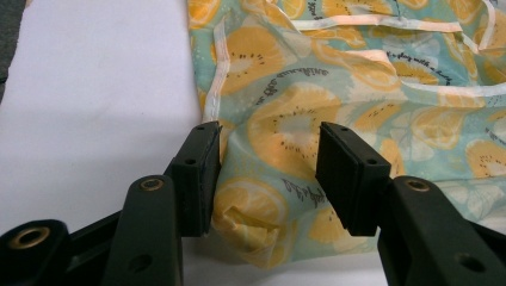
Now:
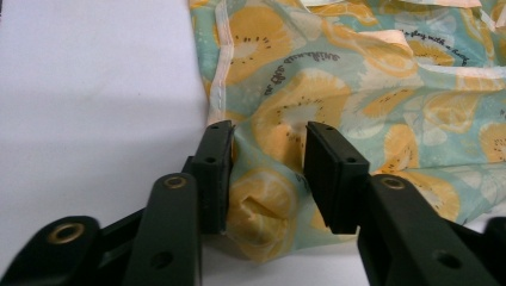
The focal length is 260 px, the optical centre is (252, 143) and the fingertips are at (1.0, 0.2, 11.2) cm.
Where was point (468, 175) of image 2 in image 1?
[455, 191]
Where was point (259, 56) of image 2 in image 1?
[253, 71]
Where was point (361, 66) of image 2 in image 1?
[348, 80]
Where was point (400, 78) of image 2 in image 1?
[385, 92]
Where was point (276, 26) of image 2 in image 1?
[269, 45]
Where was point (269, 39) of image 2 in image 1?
[262, 56]
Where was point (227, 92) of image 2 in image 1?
[221, 102]
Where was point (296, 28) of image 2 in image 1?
[288, 46]
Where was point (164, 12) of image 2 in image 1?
[166, 36]
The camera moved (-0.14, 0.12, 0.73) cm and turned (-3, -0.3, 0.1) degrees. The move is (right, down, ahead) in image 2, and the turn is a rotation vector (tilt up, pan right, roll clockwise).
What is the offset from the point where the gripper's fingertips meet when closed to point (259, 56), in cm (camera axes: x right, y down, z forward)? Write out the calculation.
In image 1: (253, 71)
Lens distortion: small
Corrected for the turn = (253, 71) rotated by (3, 0.3, -0.1) degrees = (254, 56)
Parallax in x = 254 − 259 = -5 px, too small to triangulate
Depth ≈ 12.5 cm
Right of the camera = (x − centre x) × depth / focal length = (259 − 252) × 12.5 / 260 = 0.3 cm
Down from the camera = (y − centre y) × depth / focal length = (56 − 143) × 12.5 / 260 = -4.2 cm
From the fingertips = (right, down, depth) − fingertips = (0.3, -4.2, 12.5) − (1.0, 0.2, 11.2) = (-0.7, -4.4, 1.3) cm
Between the fingers? no
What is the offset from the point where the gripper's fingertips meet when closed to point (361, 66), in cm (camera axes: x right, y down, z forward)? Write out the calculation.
In image 1: (348, 80)
Lens distortion: small
Corrected for the turn = (348, 80) rotated by (3, 0.3, -0.1) degrees = (351, 65)
Parallax in x = 351 − 361 = -10 px
Pixels from centre = 351 − 252 = 99 px
Depth = (focal length × move right − pixels from centre × move ahead) / parallax = (260 × (-0.14) − 99 × 0.73) / (-10) = (-36.4 − 72.27) / (-10) = -108.67 / (-10) = 10.9 cm
Right of the camera = (x − centre x) × depth / focal length = (361 − 252) × 10.9 / 260 = 4.6 cm
Down from the camera = (y − centre y) × depth / focal length = (66 − 143) × 10.9 / 260 = -3.2 cm
From the fingertips = (right, down, depth) − fingertips = (4.6, -3.2, 10.9) − (1.0, 0.2, 11.2) = (3.6, -3.4, -0.3) cm
Between the fingers? no
